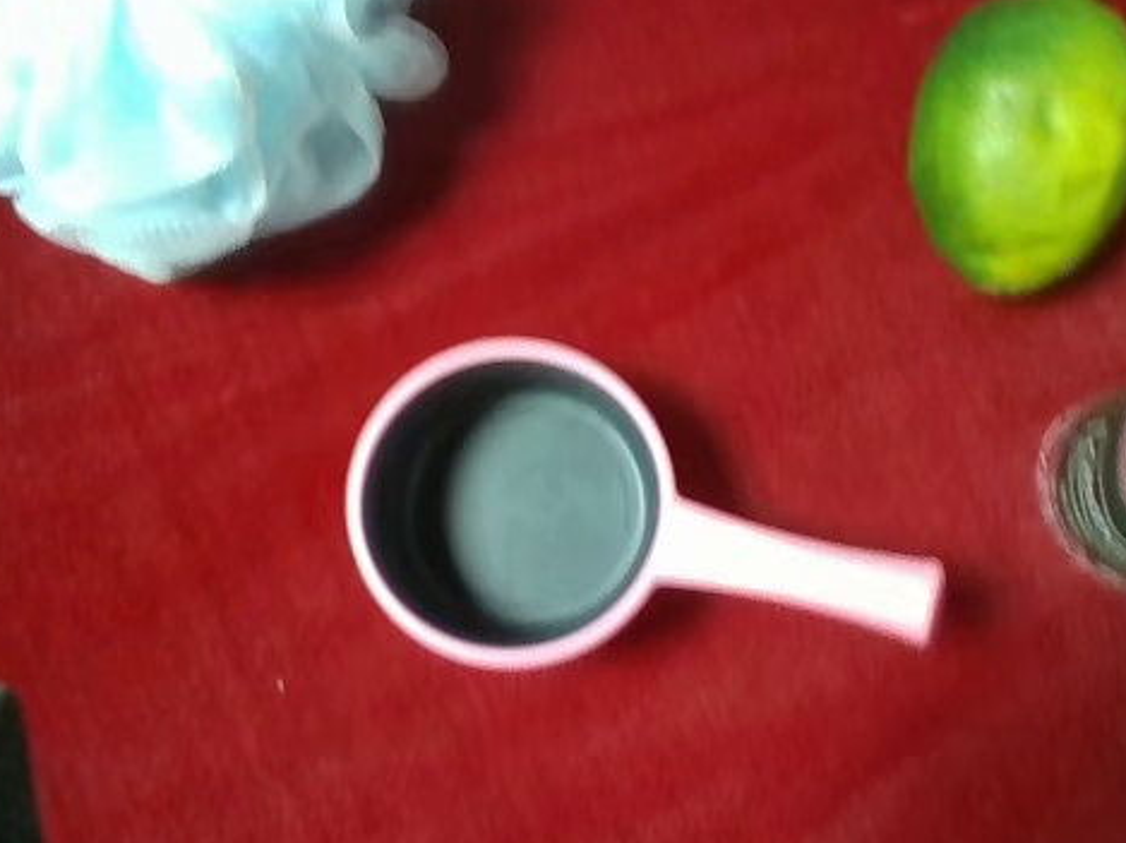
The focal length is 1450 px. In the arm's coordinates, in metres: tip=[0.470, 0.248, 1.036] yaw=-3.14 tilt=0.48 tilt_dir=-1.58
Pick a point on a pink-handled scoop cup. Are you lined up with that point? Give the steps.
Pink-handled scoop cup: pixel (517, 512)
Spot straight below the gripper: (599, 611)
Error right in the picture ≈ -0.024 m
Error up in the picture ≈ 0.027 m
Picture right, in the arm's axes = (cos(yaw), sin(yaw)) = (cos(-3.14), sin(-3.14)) = (-1.000, -0.002)
Picture up, in the arm's axes = (-sin(yaw), cos(yaw)) = (0.002, -1.000)
Move = error right × picture right + error up × picture up = -0.024 × (-1.000, -0.002) + 0.027 × (0.002, -1.000) = (0.024, -0.027) m
New position = tip + move = (0.470, 0.248) + (0.024, -0.027) = (0.494, 0.221) m
Distance to move = √(0.024² + (-0.027)²) = 0.036 m
Lined up (within 0.02 m)? 0.036 ≥ 0.02, so no
